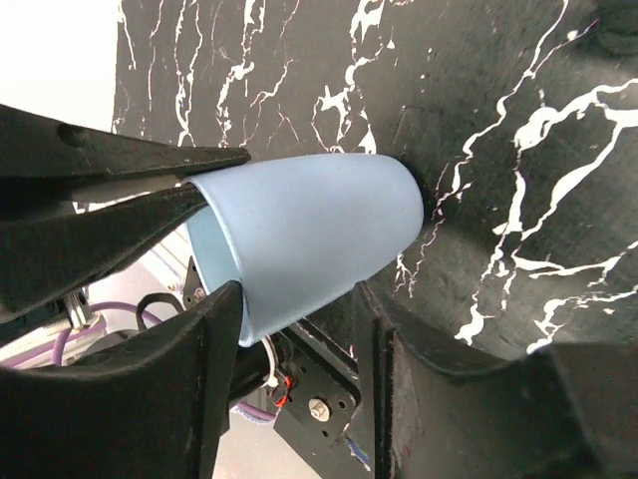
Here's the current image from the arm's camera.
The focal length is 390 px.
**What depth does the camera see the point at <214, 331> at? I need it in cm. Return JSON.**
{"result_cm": 10.2}

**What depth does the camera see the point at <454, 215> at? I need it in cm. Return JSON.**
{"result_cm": 20.9}

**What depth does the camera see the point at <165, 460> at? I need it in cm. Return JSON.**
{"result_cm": 7.2}

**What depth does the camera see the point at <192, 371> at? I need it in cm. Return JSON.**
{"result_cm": 8.3}

